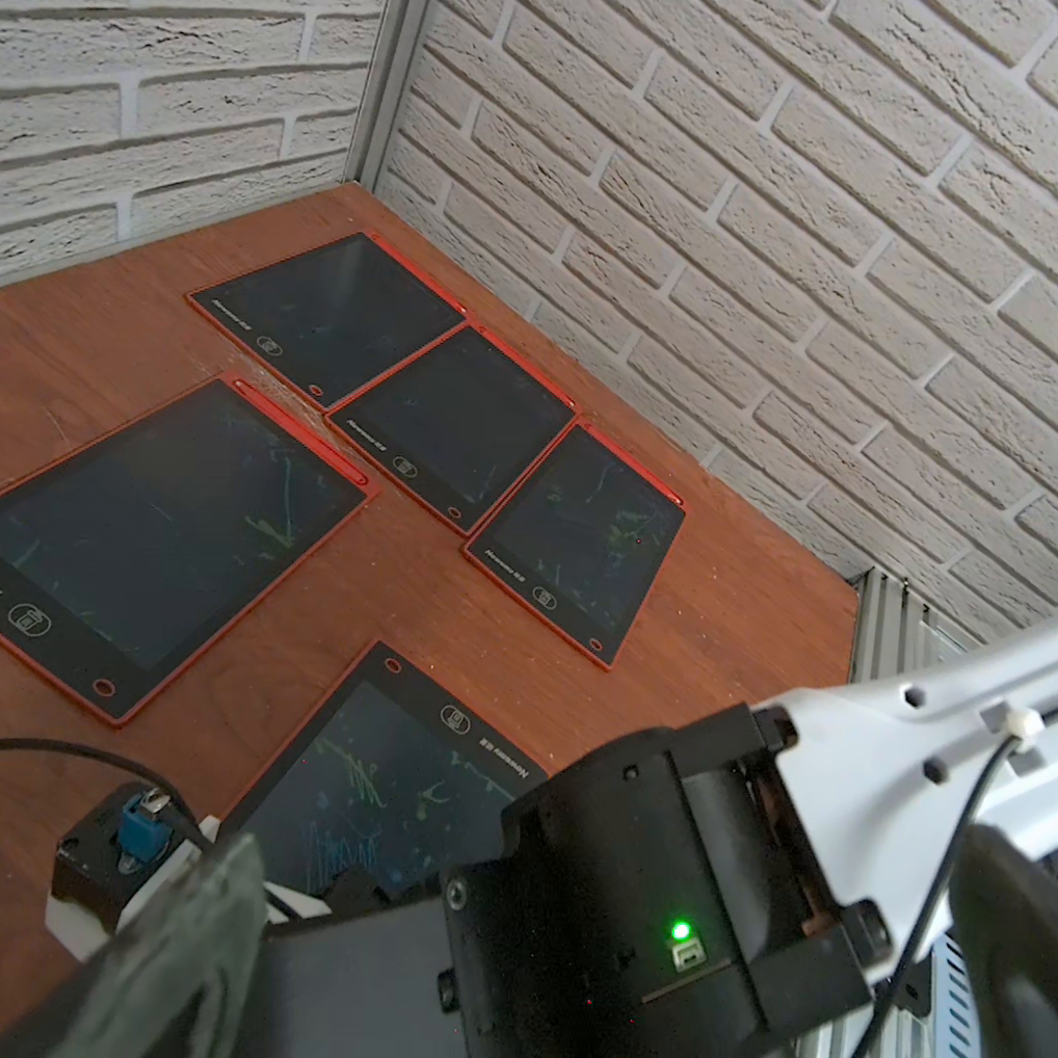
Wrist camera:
closest to cam between the angled tablet @ (341, 311) and the writing tablet @ (105, 566)?
a: the angled tablet
b: the writing tablet
b
Let me know whether the writing tablet @ (105, 566) exceeds 0.31 metres in width.
a: No
b: Yes
a
Could you tell me how far apart the writing tablet @ (105, 566) and the angled tablet @ (341, 311) really are?
a: 0.42 metres
b: 0.62 metres
c: 0.29 metres
c
